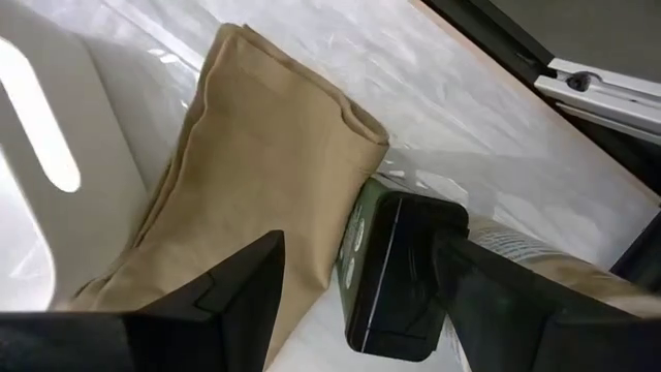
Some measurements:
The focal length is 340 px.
(1) How much more forward travel do the fingers need to be level with the folded tan cloth at (258, 177)? A rough figure will do.
Solution: approx. 3in
(2) What's the left-right separation from the fingertips to the folded tan cloth at (258, 177)? A rough figure will do.
Solution: left by 2in
(3) Horizontal alignment with the dark rectangular box at (398, 271) requires moving which way, left or right?
Solution: right
